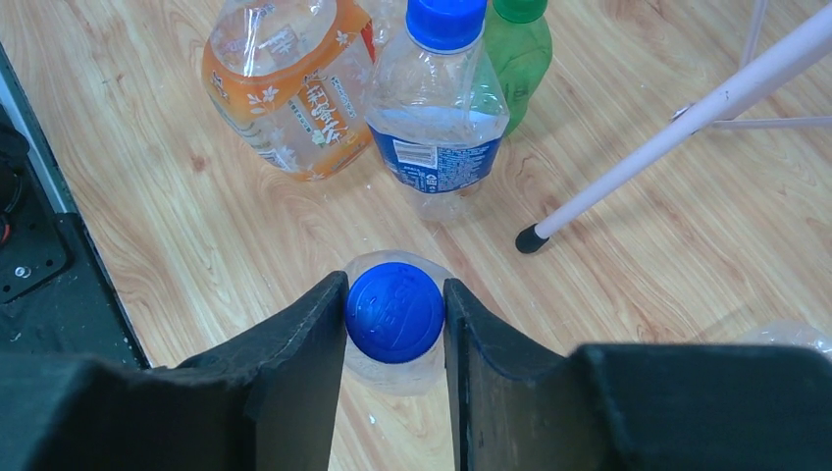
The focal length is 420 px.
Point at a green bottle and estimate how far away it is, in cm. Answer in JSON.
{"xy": [518, 36], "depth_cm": 25.7}
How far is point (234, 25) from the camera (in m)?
0.23
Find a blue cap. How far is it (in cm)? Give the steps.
Location: (393, 298)
Edge pixels: (394, 262), (394, 363)
Apparent span = 363 − 262 = 101 px
Real span ≈ 2.9 cm
Depth = focal length × real span / apparent span = 420 × 2.9 / 101 = 12.1 cm
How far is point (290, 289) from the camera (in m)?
0.36
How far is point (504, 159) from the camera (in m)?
0.38
